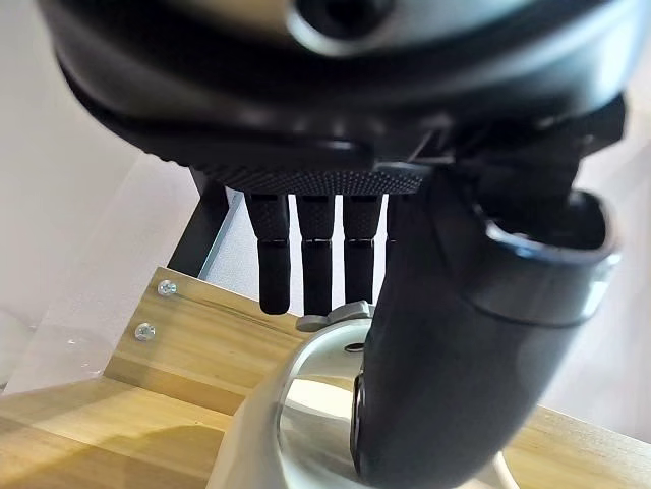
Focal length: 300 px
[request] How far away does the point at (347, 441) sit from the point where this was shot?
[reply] About 0.102 m from the camera.
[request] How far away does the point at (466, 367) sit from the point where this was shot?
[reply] About 0.046 m from the camera.
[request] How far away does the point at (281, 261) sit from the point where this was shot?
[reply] About 0.132 m from the camera.
